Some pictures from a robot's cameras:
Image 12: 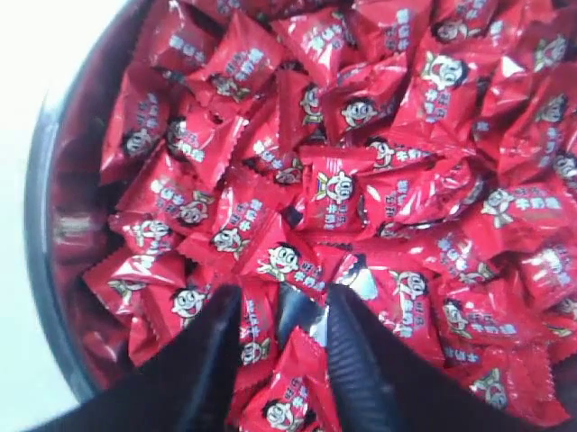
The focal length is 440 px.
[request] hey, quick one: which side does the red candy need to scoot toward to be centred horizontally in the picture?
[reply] right
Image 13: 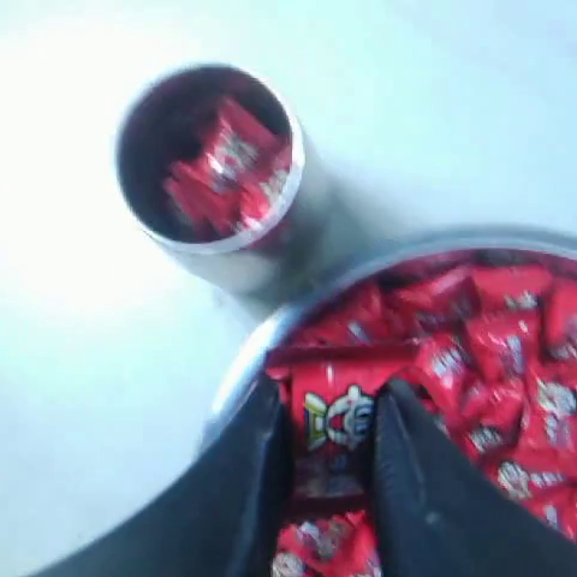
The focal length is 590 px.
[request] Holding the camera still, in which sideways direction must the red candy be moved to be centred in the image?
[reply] left
